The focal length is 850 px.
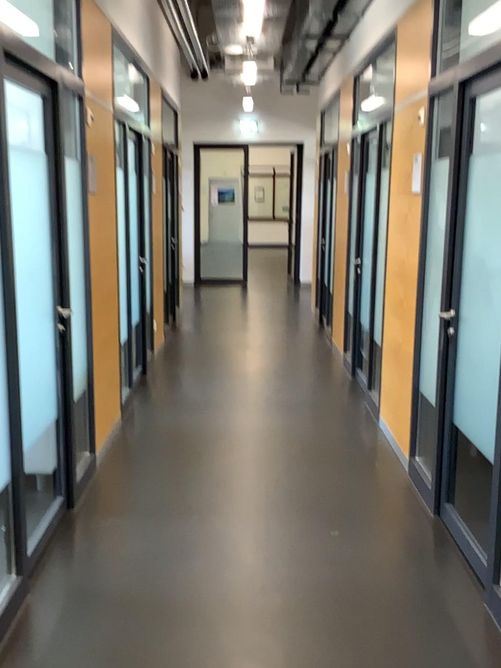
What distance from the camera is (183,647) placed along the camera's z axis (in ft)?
9.60

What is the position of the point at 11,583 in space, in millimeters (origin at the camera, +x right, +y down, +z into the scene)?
(-931, 973, 3250)

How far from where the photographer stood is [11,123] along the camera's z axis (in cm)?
331

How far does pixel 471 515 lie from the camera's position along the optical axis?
4.11 m

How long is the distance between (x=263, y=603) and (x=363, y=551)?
67 cm

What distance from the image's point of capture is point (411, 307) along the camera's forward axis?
489 centimetres

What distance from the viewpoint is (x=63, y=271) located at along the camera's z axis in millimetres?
4155

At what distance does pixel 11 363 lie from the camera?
3.54 meters

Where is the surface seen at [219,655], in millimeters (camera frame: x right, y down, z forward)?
(-106, 1105, 2883)

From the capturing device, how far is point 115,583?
341 cm

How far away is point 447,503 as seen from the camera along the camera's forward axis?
433cm

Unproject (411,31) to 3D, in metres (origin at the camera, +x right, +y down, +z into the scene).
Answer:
(0.88, -1.66, 4.77)

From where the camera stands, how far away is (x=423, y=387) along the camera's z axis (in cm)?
466
